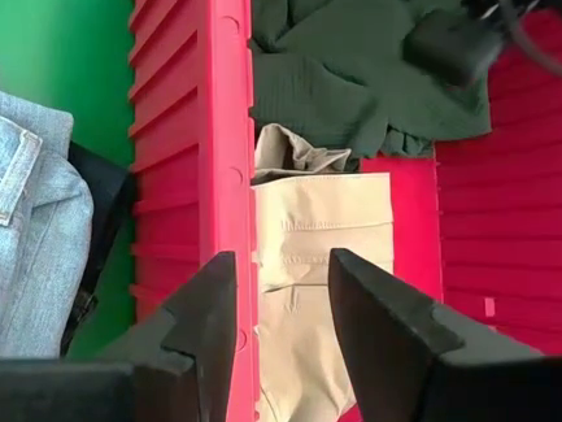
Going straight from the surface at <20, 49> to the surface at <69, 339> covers 8.7 in.
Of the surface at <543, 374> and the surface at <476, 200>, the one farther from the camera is the surface at <476, 200>.
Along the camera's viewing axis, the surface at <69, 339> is 11.1 in out.
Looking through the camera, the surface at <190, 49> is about 9.2 in away.
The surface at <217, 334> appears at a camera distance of 2.9 in.
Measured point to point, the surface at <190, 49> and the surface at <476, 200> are 16.3 in apart.
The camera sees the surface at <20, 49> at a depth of 11.9 in.
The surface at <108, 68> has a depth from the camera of 13.5 in.
